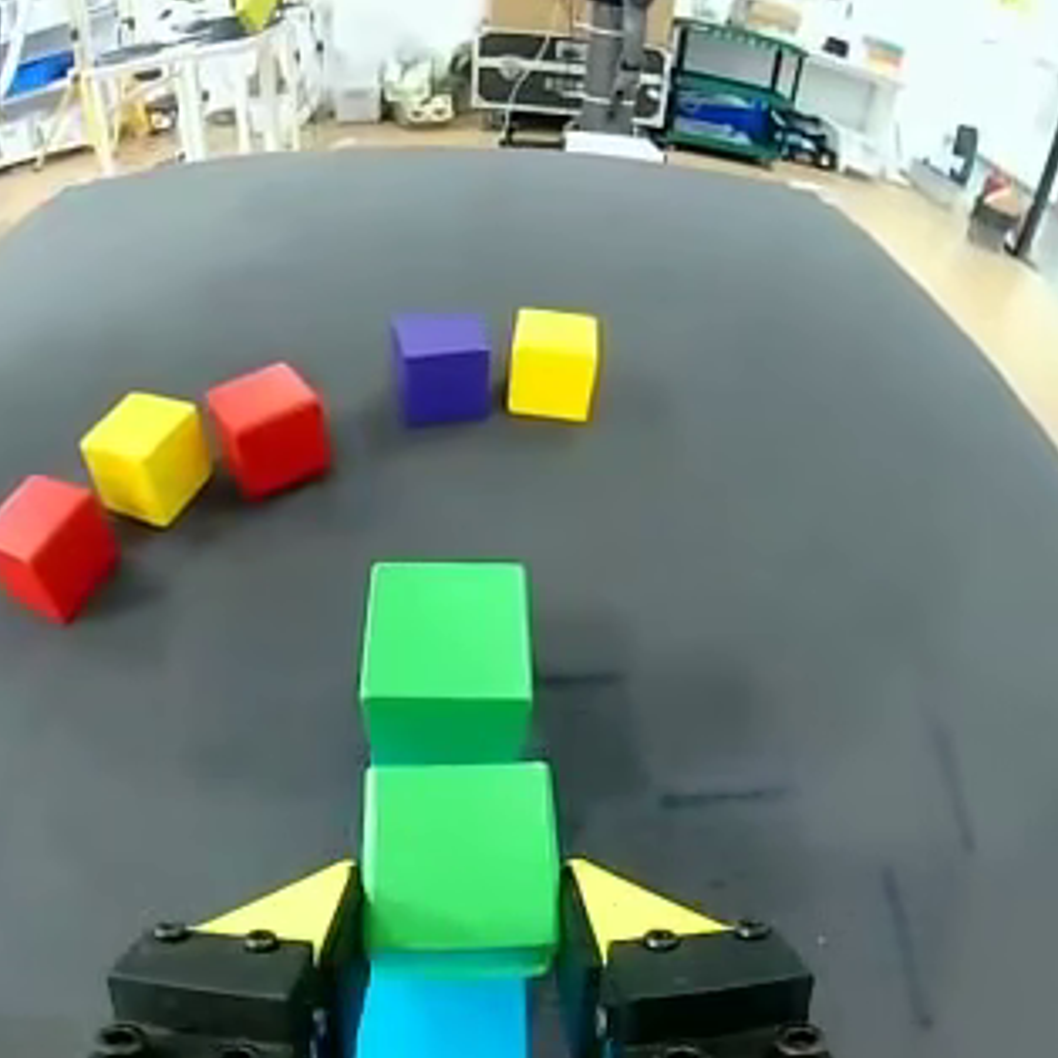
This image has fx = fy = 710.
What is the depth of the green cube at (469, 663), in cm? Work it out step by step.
Physical size: about 2.9 cm
Endpoints: (362, 663), (530, 663)
Apparent size = 530 - 362 = 168 px
Depth = focal length * physical size / apparent size = 710 * 2.9 / 168 = 12.3 cm
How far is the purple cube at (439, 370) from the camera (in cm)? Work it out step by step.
Physical size: about 3.2 cm
Endpoints: (399, 370), (490, 370)
Apparent size = 490 - 399 = 91 px
Depth = focal length * physical size / apparent size = 710 * 3.2 / 91 = 25.0 cm
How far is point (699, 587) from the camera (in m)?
0.214
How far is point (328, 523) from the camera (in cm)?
22.3
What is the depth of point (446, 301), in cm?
31.7
